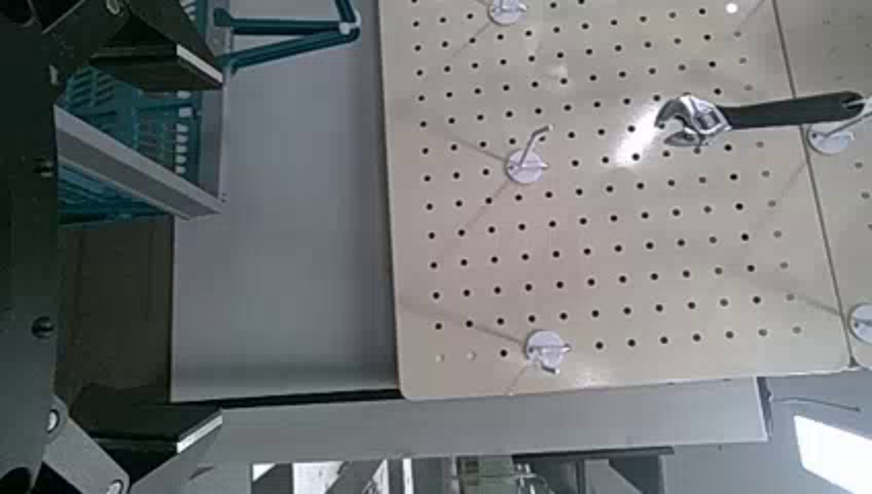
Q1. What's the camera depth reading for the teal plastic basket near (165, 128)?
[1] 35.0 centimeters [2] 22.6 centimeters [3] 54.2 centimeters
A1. [1] 35.0 centimeters

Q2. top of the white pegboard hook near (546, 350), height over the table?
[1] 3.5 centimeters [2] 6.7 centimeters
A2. [1] 3.5 centimeters

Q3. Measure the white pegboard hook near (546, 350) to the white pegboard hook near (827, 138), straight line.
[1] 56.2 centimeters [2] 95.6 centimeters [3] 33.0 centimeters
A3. [3] 33.0 centimeters

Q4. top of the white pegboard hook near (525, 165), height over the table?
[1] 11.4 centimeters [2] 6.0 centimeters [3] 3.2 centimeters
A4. [2] 6.0 centimeters

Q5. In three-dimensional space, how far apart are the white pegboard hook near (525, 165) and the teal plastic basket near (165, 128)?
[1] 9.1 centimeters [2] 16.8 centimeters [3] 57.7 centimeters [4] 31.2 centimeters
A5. [4] 31.2 centimeters

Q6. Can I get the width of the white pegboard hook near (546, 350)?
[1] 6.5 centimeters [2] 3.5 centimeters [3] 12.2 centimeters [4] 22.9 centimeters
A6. [2] 3.5 centimeters

